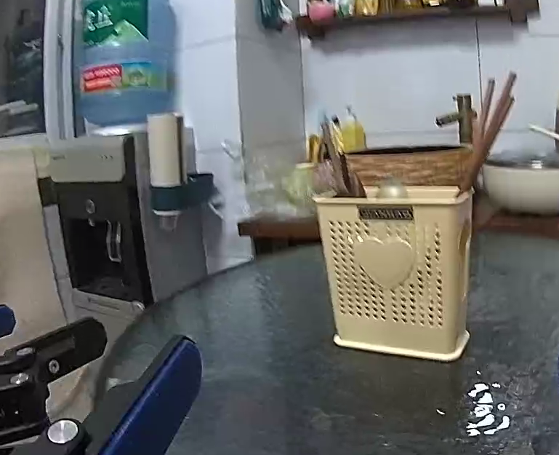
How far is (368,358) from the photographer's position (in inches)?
16.77

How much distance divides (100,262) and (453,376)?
3.444 feet

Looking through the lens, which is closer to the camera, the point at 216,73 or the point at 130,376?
the point at 130,376

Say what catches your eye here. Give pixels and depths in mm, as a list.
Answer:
- holder [397,272]: 397 mm
- white pan [539,185]: 821 mm

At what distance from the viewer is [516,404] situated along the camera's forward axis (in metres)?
0.302

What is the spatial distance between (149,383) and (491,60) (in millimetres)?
1389

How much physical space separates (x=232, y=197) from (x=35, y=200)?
57.4 centimetres

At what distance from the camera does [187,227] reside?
124.0 centimetres

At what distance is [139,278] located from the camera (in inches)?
42.75

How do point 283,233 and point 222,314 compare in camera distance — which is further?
point 283,233

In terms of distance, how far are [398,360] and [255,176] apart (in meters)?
0.829

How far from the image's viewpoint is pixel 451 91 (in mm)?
1268

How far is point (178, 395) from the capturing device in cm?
10.8

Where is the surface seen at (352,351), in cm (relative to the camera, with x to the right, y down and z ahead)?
(7.2, 12.8, 44.6)

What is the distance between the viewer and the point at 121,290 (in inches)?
45.59

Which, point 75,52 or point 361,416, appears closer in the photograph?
point 361,416

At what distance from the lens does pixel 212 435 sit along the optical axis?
333 millimetres

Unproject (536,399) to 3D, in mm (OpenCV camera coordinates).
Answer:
(201, 145, 301)
